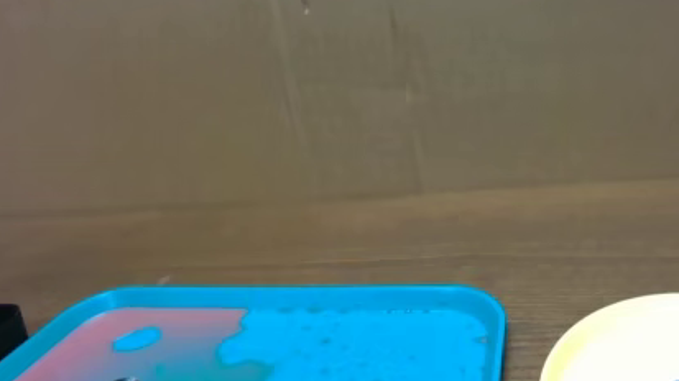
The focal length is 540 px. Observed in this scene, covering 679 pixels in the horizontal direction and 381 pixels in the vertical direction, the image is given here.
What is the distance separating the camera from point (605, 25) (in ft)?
1.672

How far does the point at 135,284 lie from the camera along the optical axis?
23.10 inches

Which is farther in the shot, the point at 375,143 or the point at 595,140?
the point at 375,143

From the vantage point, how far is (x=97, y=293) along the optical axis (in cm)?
59.1

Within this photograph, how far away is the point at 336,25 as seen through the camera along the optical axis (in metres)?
0.609

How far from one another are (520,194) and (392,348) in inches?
11.17

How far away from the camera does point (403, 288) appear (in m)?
0.434

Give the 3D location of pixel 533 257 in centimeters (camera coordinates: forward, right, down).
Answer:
(46.2, 17.5, 6.0)

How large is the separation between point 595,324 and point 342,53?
1.375 feet

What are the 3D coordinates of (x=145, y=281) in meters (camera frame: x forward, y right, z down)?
(0.590, -0.204, 0.098)

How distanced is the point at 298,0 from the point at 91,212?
472mm

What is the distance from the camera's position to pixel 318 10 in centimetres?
60.9

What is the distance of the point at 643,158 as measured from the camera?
1.777 ft

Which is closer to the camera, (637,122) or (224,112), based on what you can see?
(637,122)

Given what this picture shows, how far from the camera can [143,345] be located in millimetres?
468

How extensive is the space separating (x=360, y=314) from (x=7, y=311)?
1.053ft

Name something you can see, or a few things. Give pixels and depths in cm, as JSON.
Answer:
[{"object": "plain brown panel wall", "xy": [406, 56], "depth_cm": 59.4}]

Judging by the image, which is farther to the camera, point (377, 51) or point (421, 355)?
point (377, 51)
